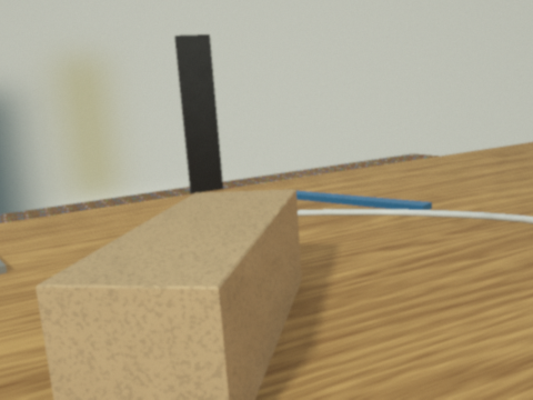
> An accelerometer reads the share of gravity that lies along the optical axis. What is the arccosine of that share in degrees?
79°
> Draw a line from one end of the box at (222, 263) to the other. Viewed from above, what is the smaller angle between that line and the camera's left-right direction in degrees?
79°
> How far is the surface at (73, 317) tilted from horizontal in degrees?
90°
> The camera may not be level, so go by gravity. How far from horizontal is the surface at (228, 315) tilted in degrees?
90°
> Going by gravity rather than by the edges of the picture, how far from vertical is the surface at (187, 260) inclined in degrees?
90°
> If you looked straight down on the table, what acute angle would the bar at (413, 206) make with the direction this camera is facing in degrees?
46°
